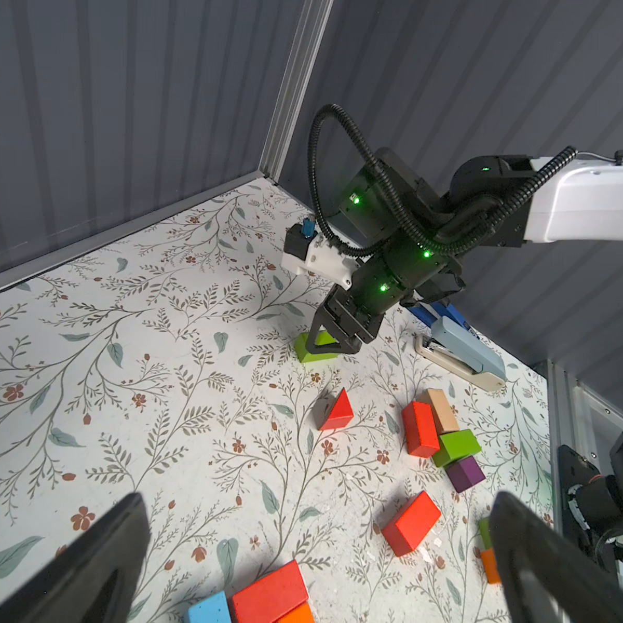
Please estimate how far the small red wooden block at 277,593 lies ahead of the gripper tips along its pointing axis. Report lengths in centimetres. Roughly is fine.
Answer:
9 centimetres
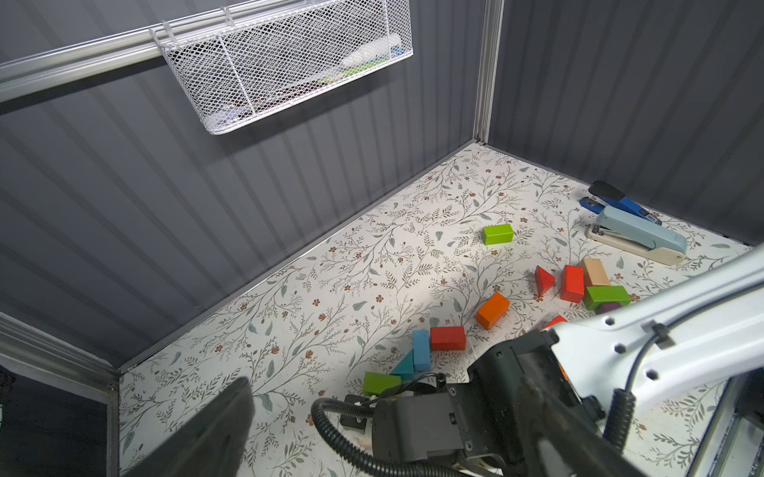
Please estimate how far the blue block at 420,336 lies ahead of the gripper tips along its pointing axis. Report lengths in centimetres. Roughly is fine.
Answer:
29 centimetres
